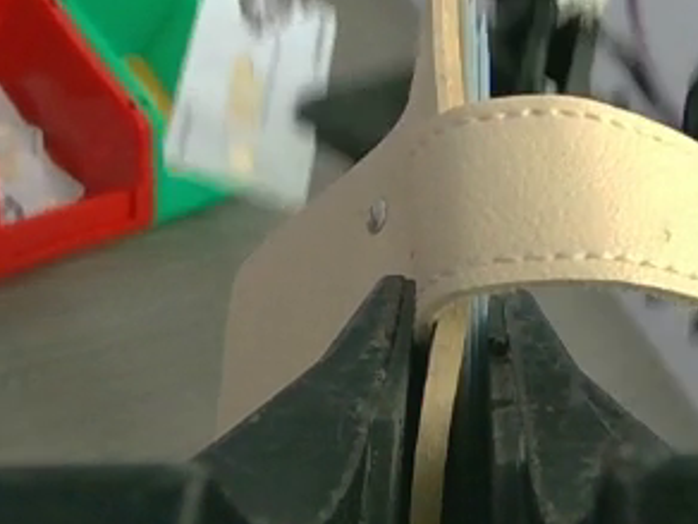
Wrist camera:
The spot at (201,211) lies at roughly 738mm from the camera.
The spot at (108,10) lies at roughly 739mm from the camera.
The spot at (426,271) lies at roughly 135mm from the camera.
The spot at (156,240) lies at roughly 701mm from the camera.
